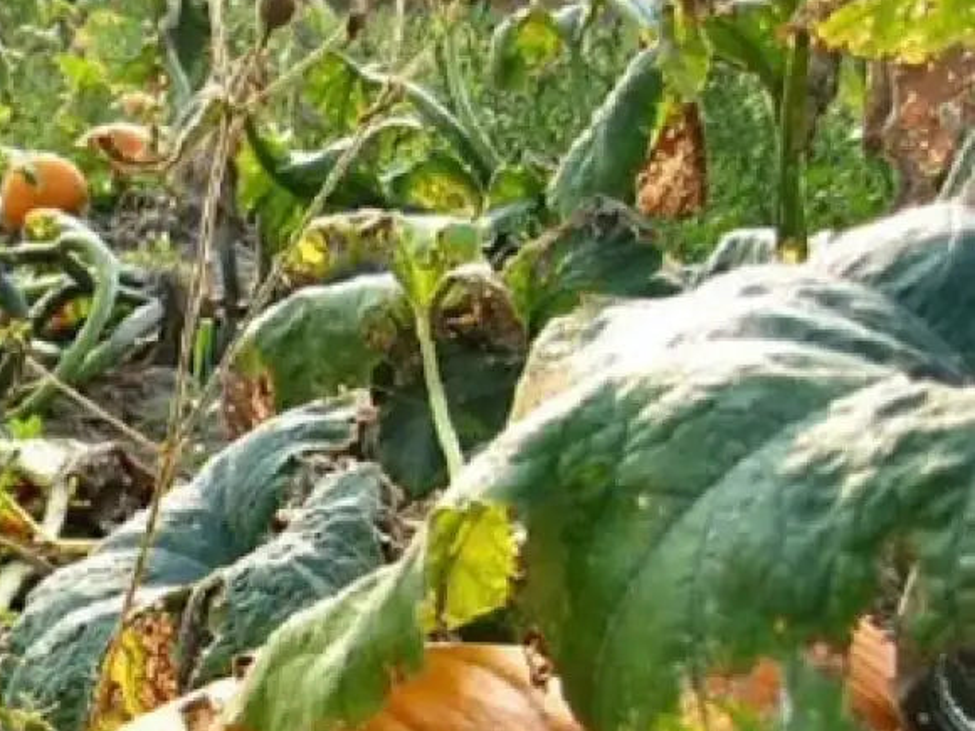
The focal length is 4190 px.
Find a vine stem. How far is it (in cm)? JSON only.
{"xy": [792, 152], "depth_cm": 282.8}
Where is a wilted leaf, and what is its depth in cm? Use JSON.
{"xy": [204, 570], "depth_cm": 248.1}
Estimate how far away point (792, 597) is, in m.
1.79
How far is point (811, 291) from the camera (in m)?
1.95
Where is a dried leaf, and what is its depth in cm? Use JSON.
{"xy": [674, 167], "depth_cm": 311.4}
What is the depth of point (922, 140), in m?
2.56
